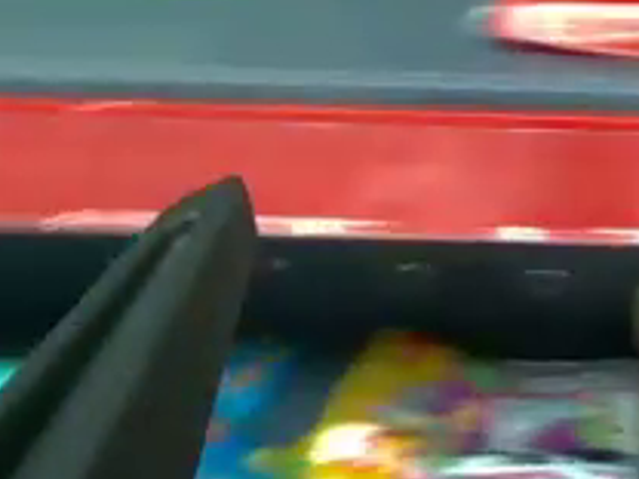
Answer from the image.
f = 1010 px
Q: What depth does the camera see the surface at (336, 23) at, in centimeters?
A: About 34.5 centimetres.
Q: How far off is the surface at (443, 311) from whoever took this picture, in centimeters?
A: About 76.3 centimetres.
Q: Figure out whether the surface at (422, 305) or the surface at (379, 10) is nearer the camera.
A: The surface at (379, 10).
